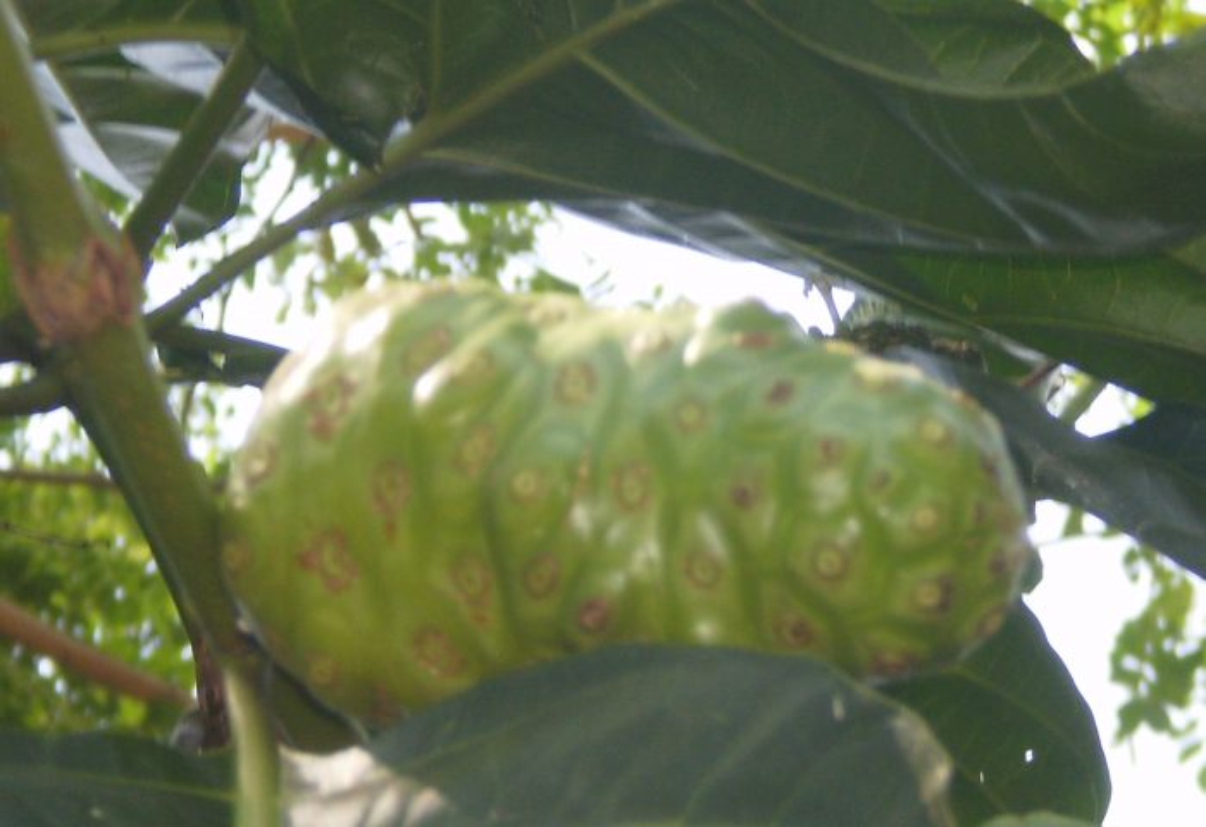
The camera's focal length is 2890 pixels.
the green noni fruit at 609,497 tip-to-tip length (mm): 108
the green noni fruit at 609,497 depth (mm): 389
